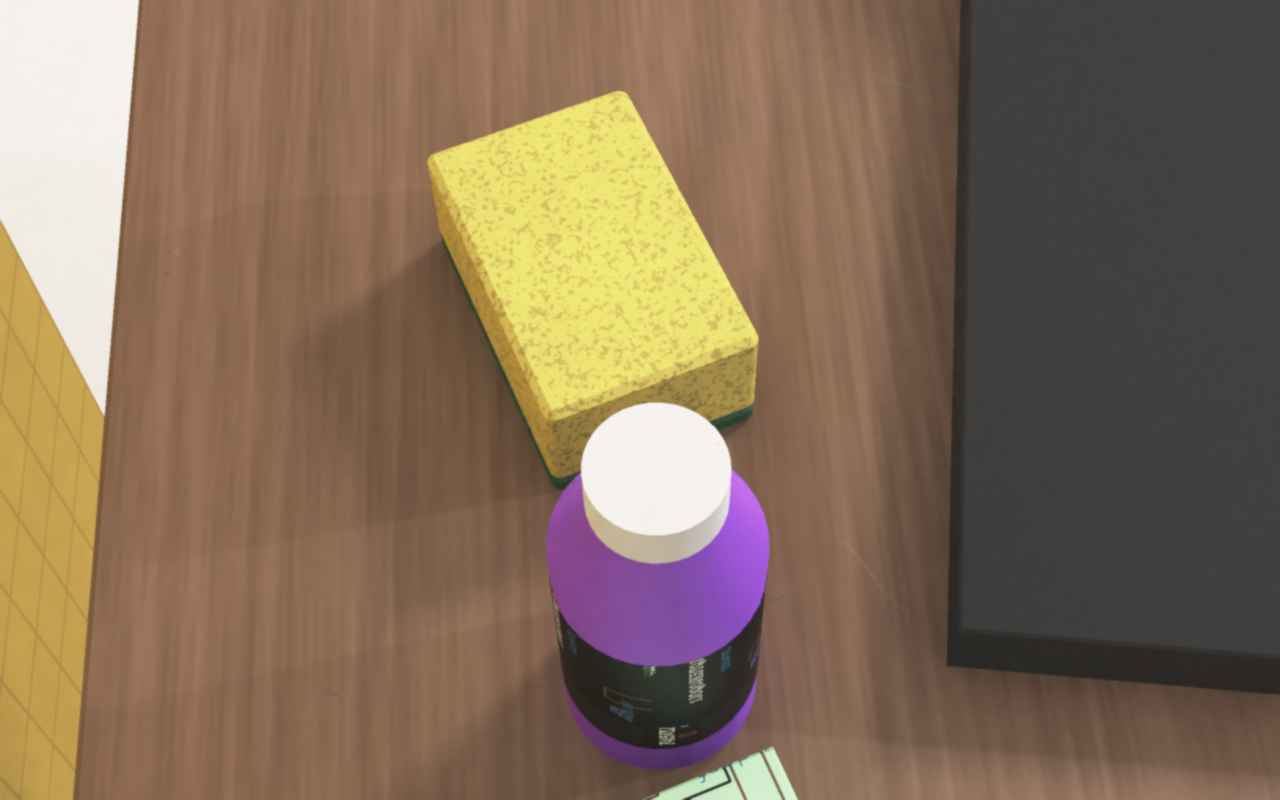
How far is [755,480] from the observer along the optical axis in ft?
1.661

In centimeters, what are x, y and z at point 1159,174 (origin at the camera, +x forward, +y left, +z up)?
(52.4, -14.3, 6.2)

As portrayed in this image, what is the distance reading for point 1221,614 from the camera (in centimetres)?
45.9

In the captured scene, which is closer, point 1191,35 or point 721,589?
point 721,589

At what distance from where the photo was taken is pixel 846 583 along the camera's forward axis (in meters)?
0.491

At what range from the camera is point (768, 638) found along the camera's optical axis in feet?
1.586

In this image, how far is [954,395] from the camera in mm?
510

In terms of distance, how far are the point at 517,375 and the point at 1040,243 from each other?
14.6cm

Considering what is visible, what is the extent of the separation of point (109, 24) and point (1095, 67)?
42.62 inches

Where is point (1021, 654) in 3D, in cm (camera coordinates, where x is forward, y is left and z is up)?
(46.6, -9.3, -6.2)

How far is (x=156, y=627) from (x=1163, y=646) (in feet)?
0.823

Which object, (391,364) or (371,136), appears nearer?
(391,364)

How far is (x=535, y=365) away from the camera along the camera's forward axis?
478 mm

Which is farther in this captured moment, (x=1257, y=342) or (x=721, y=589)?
(x=1257, y=342)

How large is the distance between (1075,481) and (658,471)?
0.143 meters

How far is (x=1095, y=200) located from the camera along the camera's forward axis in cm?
52.0

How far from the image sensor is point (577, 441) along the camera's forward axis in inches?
19.12

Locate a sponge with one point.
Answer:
(591,277)
